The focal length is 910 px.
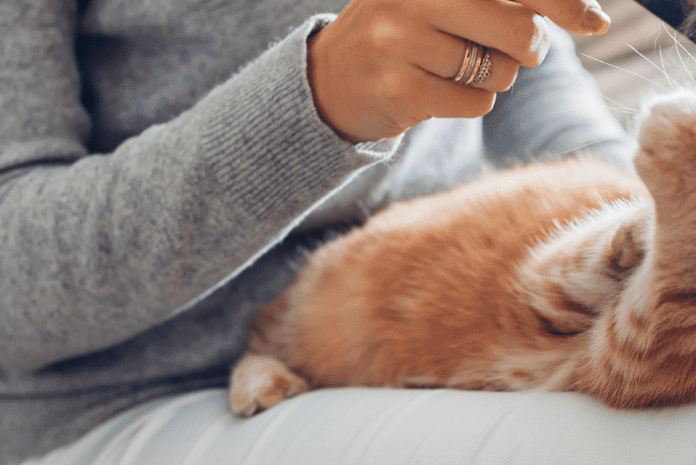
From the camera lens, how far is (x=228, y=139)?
588 millimetres

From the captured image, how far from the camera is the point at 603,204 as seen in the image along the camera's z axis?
2.35 ft

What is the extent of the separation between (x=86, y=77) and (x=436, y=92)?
0.41 meters

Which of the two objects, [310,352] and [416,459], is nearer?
[416,459]

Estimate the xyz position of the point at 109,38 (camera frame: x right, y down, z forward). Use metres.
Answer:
(-0.20, -0.17, 0.80)

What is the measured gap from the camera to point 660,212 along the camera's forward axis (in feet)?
1.71

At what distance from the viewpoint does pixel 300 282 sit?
803mm

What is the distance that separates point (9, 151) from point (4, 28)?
0.09 meters

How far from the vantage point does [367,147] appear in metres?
0.58

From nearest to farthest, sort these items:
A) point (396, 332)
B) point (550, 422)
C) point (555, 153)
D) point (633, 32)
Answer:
point (550, 422) < point (396, 332) < point (555, 153) < point (633, 32)

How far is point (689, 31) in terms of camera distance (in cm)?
50

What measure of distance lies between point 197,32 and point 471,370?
352mm

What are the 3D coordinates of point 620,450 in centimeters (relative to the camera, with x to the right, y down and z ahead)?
(17, 13, 55)

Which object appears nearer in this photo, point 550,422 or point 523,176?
point 550,422

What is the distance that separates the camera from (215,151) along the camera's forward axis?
59 centimetres

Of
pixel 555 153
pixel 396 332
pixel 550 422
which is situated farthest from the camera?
pixel 555 153

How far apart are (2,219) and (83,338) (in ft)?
0.34

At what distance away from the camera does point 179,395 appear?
31.2 inches

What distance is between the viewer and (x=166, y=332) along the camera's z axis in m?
0.79

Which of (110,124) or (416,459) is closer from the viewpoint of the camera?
(416,459)

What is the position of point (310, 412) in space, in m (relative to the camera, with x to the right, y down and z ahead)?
(-0.03, 0.13, 0.69)

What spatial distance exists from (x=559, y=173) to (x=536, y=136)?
0.55ft

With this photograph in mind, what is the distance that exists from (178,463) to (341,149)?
29 cm
